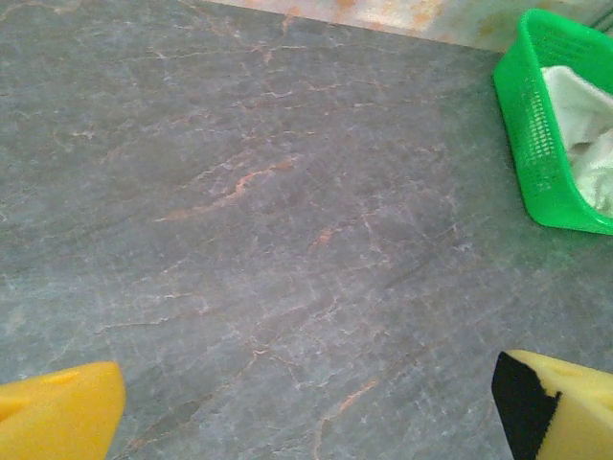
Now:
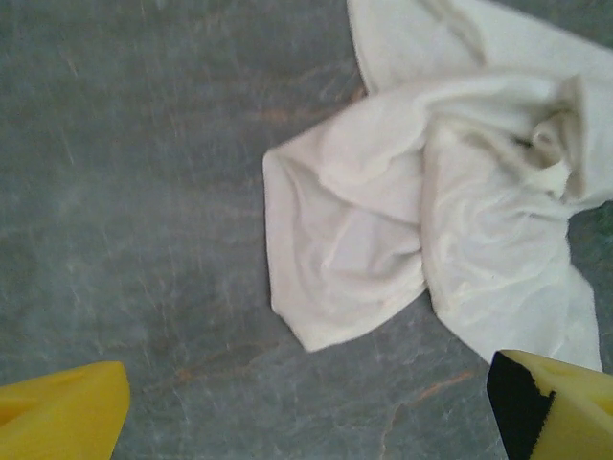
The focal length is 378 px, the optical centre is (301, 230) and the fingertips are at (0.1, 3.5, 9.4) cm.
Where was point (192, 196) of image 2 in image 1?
[120, 293]
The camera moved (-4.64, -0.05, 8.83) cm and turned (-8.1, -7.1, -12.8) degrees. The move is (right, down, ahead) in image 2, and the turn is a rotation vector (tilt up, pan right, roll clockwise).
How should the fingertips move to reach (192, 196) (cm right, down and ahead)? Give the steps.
In image 1: (120, 293)
Lens distortion: small, but the parallax is too slight for a reliable depth
Depth ~ 27.9 cm
Right of the camera = (x - centre x) * depth / focal length = (192 - 301) * 27.9 / 378 = -8.0 cm
Down from the camera = (y - centre y) * depth / focal length = (196 - 230) * 27.9 / 378 = -2.5 cm
Offset = (right, down, depth) - fingertips = (-8.0, -2.5, 27.9) - (0.1, 3.5, 9.4) = (-8.1, -6.0, 18.5) cm
Between the fingers? no
